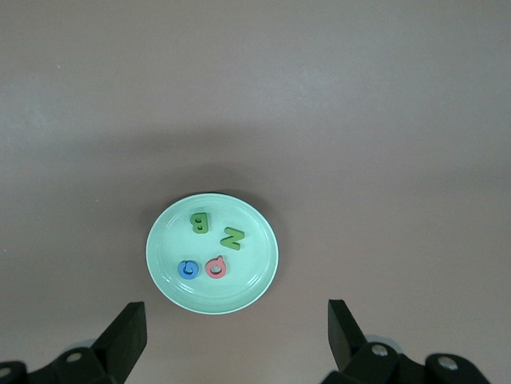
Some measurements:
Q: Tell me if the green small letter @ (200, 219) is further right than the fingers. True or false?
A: false
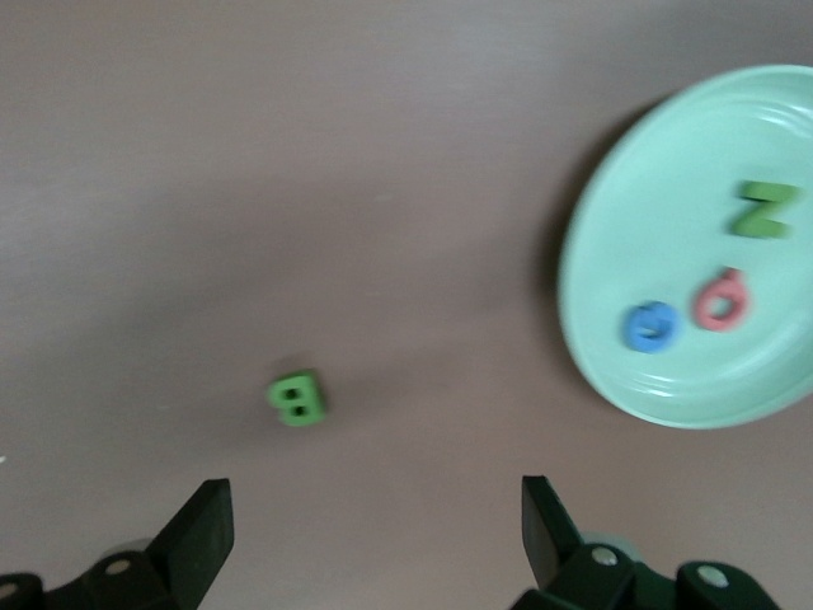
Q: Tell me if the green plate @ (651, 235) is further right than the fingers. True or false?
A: true
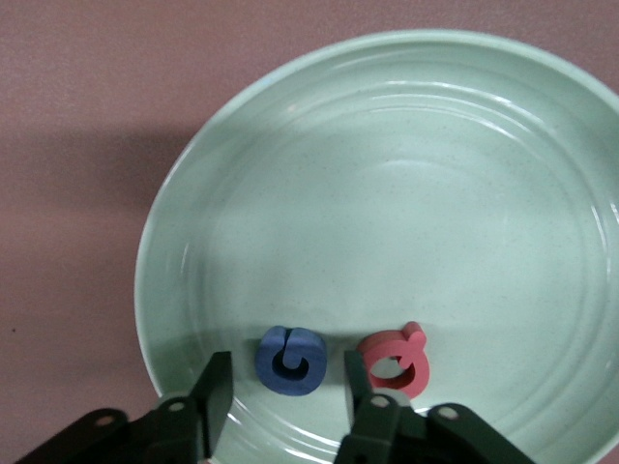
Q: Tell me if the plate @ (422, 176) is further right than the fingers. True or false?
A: true
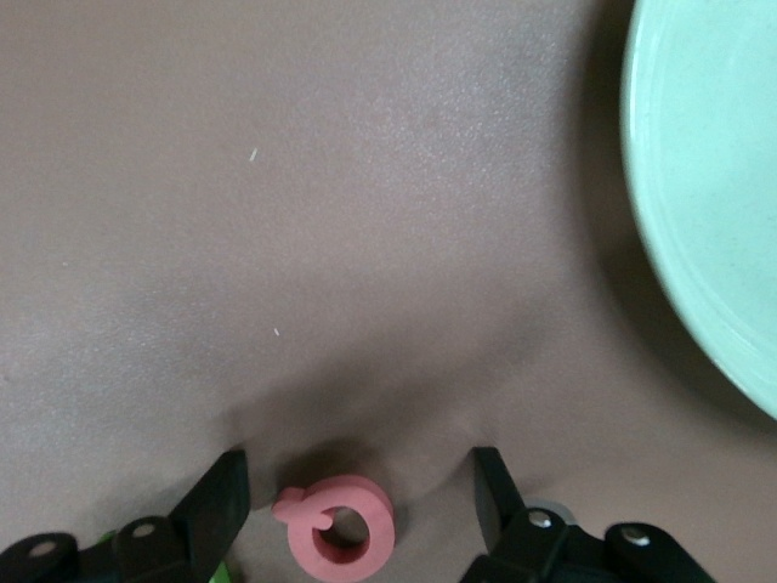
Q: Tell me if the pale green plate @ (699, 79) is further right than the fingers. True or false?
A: true
